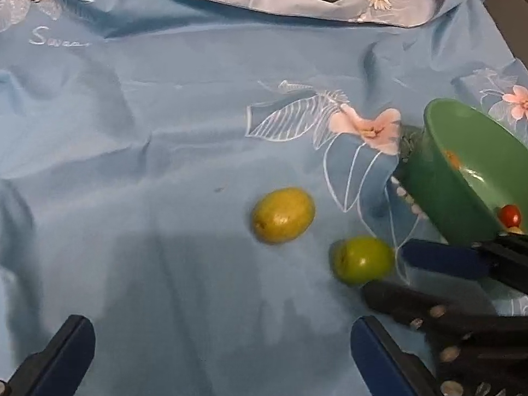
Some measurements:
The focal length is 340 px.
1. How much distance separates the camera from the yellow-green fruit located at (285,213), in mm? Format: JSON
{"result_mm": 210}
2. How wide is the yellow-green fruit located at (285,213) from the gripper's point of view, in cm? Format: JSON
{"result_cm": 4.4}
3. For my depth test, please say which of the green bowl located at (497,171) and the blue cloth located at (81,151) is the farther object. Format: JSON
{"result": "green bowl"}
